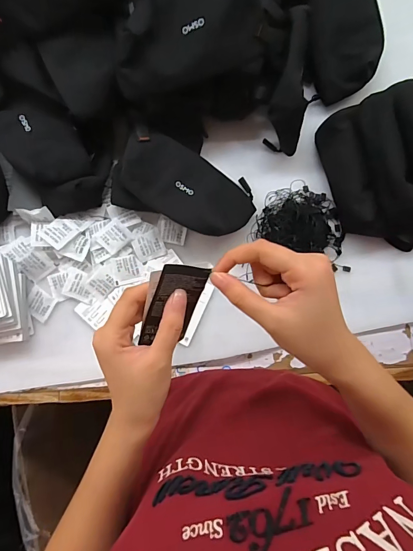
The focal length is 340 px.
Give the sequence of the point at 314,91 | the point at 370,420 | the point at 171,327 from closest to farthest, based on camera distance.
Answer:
the point at 171,327
the point at 370,420
the point at 314,91

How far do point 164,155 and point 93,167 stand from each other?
0.328 ft

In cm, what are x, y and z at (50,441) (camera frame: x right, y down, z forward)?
(-29.5, 31.2, 63.9)

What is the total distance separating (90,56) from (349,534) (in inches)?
20.95

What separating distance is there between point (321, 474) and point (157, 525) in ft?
0.387

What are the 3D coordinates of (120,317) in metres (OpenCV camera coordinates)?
(-0.068, 0.033, 0.264)

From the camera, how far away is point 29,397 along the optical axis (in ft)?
1.528

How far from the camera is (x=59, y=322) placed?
0.470 m

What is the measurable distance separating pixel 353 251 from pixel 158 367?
0.338 meters

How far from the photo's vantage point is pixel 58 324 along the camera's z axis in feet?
1.542

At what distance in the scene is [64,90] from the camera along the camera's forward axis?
1.331 feet

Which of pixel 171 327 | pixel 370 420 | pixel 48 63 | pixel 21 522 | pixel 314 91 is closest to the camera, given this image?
pixel 171 327

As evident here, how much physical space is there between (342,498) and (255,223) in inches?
13.23

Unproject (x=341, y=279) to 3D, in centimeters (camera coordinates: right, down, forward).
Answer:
(18.7, 0.5, 48.3)

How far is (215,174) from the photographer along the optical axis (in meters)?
0.451

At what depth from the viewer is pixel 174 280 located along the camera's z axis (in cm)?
26.9

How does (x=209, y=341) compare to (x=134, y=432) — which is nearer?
(x=134, y=432)

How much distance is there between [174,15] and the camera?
37.5 cm

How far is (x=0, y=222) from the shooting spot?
1.543 feet

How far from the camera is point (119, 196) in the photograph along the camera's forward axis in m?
0.447

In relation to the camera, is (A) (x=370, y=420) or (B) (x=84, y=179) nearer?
(A) (x=370, y=420)

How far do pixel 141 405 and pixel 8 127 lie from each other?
1.297ft

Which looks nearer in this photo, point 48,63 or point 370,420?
point 370,420
